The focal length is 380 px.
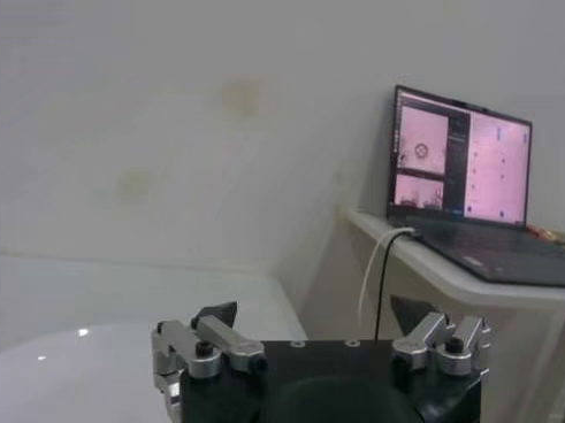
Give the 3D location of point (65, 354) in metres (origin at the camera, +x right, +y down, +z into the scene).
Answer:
(-0.231, 0.153, 0.408)

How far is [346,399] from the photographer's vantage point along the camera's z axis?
5.06 inches

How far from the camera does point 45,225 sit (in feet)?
2.075

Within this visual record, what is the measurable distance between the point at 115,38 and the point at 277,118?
0.929 feet

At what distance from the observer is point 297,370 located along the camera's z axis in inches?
5.85

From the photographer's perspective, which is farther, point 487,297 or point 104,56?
point 104,56

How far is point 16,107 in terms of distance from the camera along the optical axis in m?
0.590

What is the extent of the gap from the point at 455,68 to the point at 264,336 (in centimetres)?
63.8

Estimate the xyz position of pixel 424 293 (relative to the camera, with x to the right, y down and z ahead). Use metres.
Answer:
(0.321, 0.186, 0.840)

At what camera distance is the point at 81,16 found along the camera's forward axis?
1.905ft

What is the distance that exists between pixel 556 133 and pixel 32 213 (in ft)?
3.569

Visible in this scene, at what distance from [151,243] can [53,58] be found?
0.324 meters

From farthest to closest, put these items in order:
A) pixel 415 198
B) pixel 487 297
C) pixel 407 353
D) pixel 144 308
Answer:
pixel 415 198 > pixel 144 308 > pixel 487 297 > pixel 407 353

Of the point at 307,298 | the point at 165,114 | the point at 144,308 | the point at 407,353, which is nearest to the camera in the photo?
the point at 407,353

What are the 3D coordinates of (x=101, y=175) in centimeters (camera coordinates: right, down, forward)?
(-29.7, -5.9, 63.6)

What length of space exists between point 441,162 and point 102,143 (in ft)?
2.023

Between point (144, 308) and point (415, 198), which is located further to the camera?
point (415, 198)

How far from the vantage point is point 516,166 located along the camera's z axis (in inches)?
31.83

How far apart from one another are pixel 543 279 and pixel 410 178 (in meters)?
0.296

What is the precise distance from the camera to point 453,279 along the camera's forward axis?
0.450 metres

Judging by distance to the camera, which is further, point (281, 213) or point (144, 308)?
point (281, 213)

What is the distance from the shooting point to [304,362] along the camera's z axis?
0.154 metres

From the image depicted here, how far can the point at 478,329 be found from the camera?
169mm
